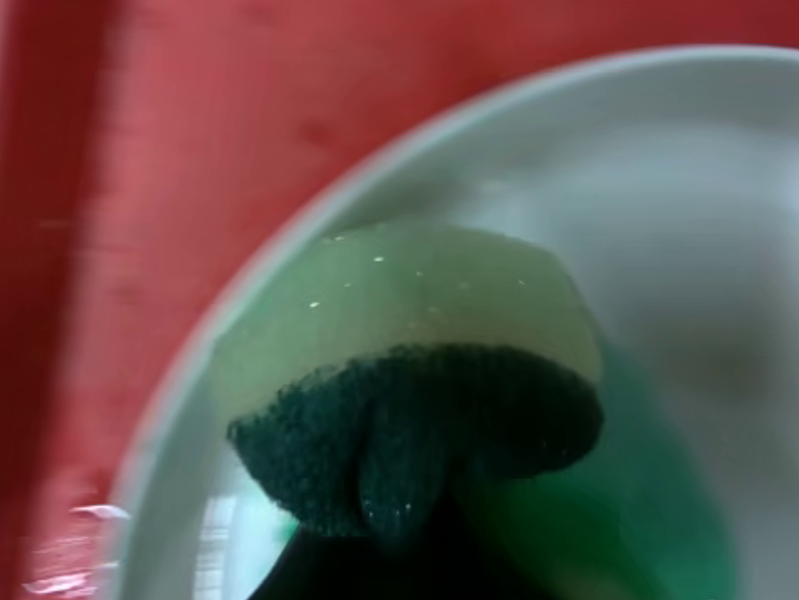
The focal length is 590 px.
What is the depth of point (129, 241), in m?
0.095
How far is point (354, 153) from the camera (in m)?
0.098
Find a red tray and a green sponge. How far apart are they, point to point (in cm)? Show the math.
Red tray: pixel (192, 82), depth: about 9.3 cm
Green sponge: pixel (406, 363), depth: about 8.6 cm
Difference across the image: about 5.5 cm
Depth difference = 9.3 - 8.6 = 0.7 cm
Distance = sqrt(difference across the image^2 + depth difference^2) = sqrt(5.5^2 + 0.7^2) = 5.5 cm
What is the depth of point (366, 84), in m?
0.097
